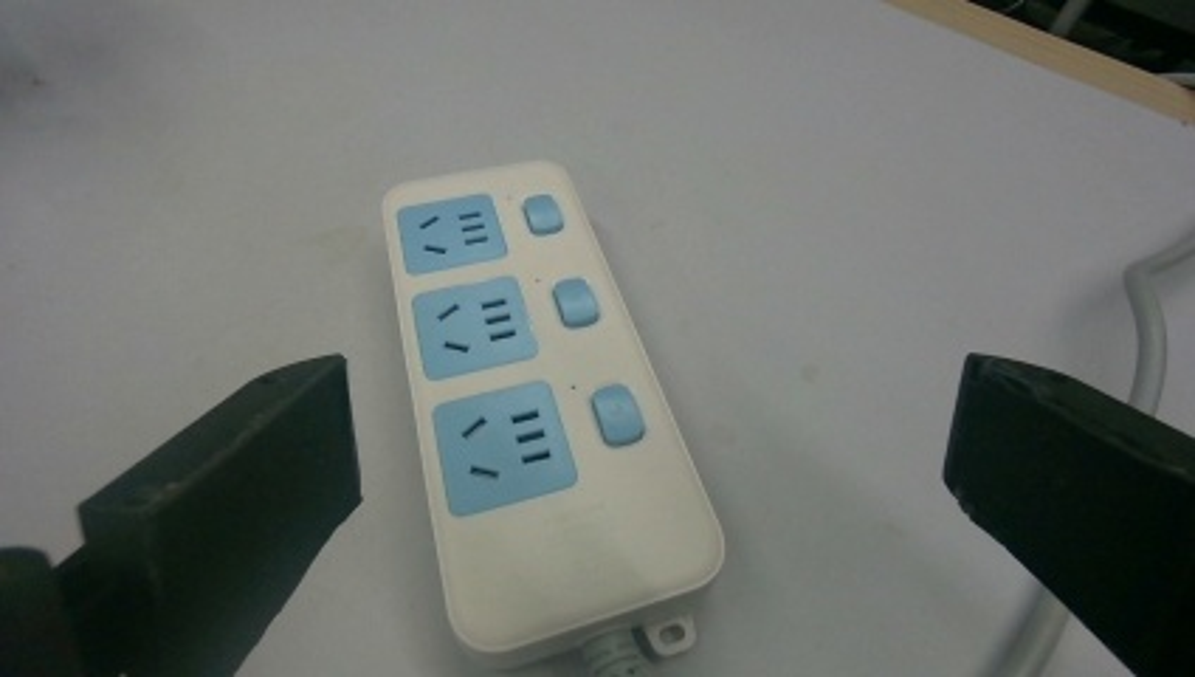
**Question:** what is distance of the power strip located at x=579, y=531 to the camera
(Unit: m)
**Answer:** The power strip located at x=579, y=531 has a depth from the camera of 0.153 m.

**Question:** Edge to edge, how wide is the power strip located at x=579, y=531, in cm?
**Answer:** From the image, the width of the power strip located at x=579, y=531 is estimated at 6.8 cm.

